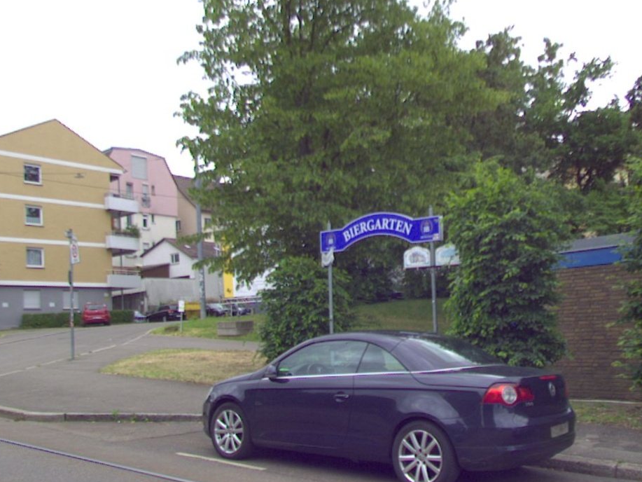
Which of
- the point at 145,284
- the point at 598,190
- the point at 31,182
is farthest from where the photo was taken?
the point at 145,284

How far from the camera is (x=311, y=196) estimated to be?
1361cm

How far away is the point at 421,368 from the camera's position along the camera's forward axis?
6181 mm

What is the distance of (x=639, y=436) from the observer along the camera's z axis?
7720 mm

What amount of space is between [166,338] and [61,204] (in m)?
21.9

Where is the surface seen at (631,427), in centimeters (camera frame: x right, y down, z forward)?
(380, 220, 817)

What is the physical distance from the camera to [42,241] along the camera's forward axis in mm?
48545

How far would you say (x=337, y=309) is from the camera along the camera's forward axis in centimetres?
1281

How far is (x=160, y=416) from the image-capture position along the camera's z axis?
1097 centimetres

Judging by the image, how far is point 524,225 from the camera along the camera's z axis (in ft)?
32.5

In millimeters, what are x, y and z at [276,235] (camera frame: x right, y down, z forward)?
(-1077, -110, 17302)

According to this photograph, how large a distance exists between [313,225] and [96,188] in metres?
41.3

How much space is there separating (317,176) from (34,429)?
687 centimetres

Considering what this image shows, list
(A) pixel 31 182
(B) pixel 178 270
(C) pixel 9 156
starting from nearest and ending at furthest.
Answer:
1. (C) pixel 9 156
2. (A) pixel 31 182
3. (B) pixel 178 270

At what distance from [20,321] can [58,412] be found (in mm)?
38915

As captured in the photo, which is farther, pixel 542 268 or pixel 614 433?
pixel 542 268

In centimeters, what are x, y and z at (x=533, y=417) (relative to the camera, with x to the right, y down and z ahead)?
(180, 145, 571)

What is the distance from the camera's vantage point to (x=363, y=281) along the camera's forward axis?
55.7 ft

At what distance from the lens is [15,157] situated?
158 feet

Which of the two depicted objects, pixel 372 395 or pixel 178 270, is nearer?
pixel 372 395

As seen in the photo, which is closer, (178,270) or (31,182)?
(31,182)

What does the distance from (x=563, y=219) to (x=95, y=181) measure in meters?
46.7

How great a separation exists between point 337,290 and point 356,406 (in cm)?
648
